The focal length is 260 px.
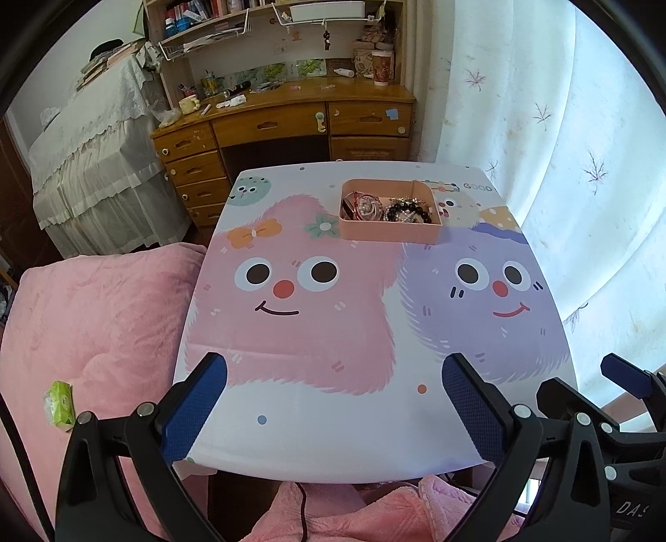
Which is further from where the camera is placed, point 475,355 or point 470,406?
point 475,355

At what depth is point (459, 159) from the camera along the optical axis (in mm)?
631

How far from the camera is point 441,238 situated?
0.445 metres

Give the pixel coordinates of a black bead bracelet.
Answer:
(410, 209)

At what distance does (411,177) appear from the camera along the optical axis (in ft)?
1.818

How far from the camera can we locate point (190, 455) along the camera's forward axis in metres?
0.262

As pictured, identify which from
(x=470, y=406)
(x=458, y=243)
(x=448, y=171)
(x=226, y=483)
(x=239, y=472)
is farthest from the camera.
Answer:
(x=226, y=483)

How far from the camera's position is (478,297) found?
14.61 inches

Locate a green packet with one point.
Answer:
(60, 402)

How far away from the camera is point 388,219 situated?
0.457 metres

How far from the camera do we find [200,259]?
692 millimetres

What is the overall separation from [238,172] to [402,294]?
1117 mm

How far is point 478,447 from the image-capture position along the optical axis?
6.9cm

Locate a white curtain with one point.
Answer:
(562, 146)

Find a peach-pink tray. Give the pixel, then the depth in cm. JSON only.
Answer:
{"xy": [389, 234], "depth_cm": 42.8}

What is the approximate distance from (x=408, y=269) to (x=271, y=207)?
31.3 cm

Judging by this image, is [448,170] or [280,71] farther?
[280,71]

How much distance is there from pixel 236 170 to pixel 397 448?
4.186ft

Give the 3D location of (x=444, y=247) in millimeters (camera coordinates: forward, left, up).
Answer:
(433, -205, 65)

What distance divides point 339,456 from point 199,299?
0.334 meters

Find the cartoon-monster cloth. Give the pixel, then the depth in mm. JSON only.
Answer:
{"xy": [333, 334], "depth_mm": 358}

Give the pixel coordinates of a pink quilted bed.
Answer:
[96,334]

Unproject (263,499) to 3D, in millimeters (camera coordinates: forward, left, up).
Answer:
(671, 252, -800)
